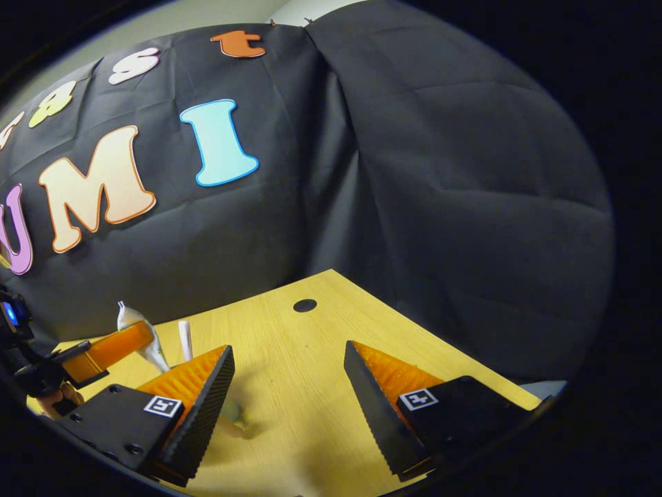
Operator: Now determine: pixel <357, 280> or pixel <203, 343>, which is farther from the camera?
Robot: pixel <357, 280>
Operator: camera to pixel <163, 199> distance pls
(Unit: centimetres)
Robot: 41.7 cm
Operator: what depth is pixel <197, 146> at
(Unit: centimetres)
Robot: 44.6 cm
Operator: At what distance from the camera does pixel <163, 243> appear, in centimetres?
Robot: 42.4 cm
Operator: Tell me if pixel <437, 241> is nearer to the camera than 40 cm.
Robot: nope
Operator: Along the viewing direction, how far away is pixel <148, 230>, in centimetres?
Robot: 39.9 cm
Operator: How much is the distance from pixel <197, 146> to pixel <163, 243>, in centimetres?
Robot: 30.4 cm
Operator: Length of the straight line joining pixel <163, 199> and pixel <357, 280>, in centimetres?
Robot: 66.8 cm
